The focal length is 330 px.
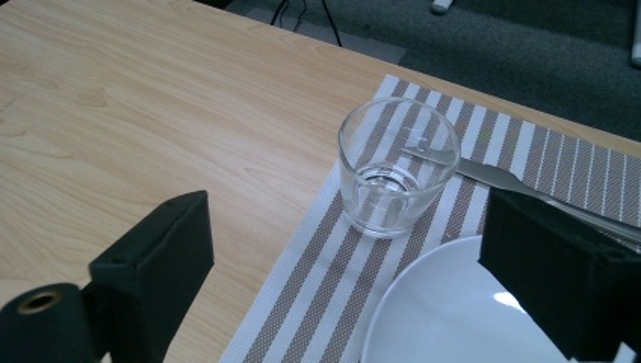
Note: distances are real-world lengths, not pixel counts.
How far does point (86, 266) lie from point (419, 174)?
26.7cm

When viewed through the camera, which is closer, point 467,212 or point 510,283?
point 510,283

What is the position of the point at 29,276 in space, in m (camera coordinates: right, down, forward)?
(-0.223, 0.073, 0.250)

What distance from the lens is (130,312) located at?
61 mm

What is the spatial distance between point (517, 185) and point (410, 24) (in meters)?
1.33

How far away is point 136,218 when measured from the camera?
0.27 m

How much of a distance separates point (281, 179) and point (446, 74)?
3.831ft

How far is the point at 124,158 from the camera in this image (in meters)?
0.30

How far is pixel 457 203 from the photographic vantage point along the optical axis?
0.887 ft

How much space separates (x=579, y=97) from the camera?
118.5 cm

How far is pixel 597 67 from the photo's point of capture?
1.25m

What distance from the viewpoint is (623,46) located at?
130.7 centimetres

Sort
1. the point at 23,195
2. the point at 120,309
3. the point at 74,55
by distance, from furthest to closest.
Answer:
the point at 74,55
the point at 23,195
the point at 120,309

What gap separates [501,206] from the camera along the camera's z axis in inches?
3.39

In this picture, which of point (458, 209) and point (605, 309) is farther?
point (458, 209)

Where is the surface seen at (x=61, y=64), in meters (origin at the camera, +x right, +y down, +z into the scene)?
(-0.292, -0.132, 0.368)

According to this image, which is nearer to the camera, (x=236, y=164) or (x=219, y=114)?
(x=236, y=164)

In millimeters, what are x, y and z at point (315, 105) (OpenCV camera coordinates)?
(-5, -76, 328)

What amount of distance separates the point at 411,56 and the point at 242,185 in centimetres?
121.6

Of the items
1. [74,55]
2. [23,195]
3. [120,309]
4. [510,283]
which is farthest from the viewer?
[74,55]

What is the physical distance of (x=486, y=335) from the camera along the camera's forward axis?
22.0cm

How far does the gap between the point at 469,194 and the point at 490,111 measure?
9.9cm

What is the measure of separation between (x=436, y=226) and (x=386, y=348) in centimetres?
10.2
